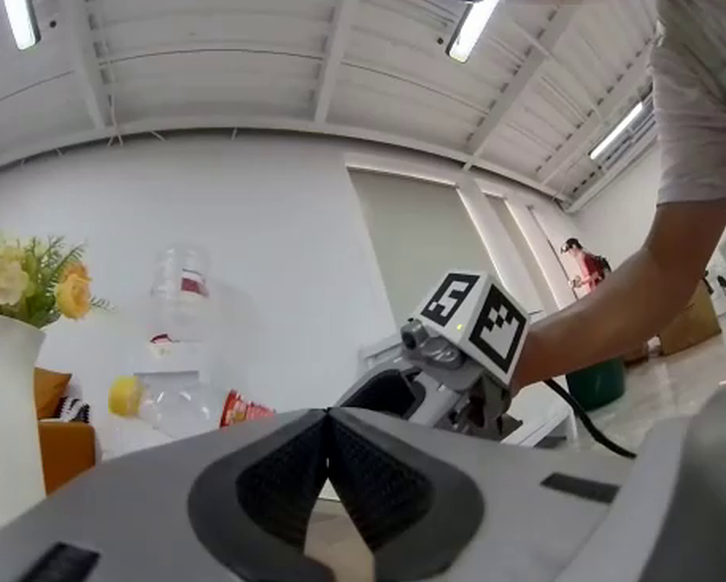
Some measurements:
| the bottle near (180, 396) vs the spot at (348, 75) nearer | The bottle near (180, 396) |
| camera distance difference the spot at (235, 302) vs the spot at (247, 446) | 1.12 m |
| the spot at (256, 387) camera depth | 1.05 m |
